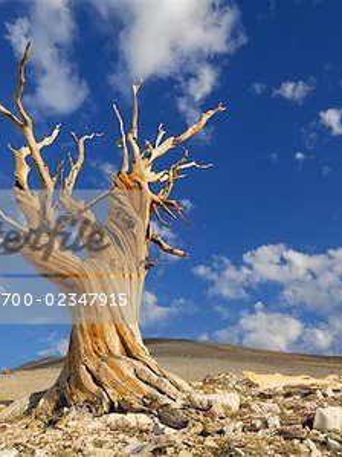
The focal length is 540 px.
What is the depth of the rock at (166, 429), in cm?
743.8
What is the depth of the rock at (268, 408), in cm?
937.5
